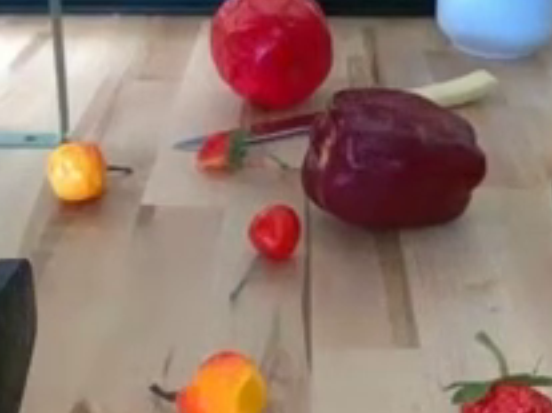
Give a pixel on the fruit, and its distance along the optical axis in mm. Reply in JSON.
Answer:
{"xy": [225, 401], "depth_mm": 298}

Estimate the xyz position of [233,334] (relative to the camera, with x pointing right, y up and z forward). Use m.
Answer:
(-0.018, -0.053, 0.365)

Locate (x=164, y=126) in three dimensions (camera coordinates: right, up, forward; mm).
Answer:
(-70, 50, 535)

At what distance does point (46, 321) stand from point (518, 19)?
430 millimetres

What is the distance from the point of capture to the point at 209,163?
485 mm

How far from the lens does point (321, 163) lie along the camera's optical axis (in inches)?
16.76

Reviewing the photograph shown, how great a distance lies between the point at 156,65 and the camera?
61.1cm

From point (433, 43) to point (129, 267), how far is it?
14.36 inches

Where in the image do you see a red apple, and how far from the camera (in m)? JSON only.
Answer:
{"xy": [270, 43], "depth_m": 0.526}

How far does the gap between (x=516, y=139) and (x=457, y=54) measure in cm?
15.4

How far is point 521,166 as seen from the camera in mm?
502

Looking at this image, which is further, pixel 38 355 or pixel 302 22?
pixel 302 22

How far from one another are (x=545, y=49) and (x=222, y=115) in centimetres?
27.9

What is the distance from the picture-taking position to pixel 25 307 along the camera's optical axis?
10.4 cm

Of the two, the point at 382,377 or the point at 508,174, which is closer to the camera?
the point at 382,377

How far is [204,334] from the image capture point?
0.365m

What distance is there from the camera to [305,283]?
395mm

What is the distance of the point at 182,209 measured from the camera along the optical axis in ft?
1.480

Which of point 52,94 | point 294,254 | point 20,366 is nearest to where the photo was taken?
point 20,366
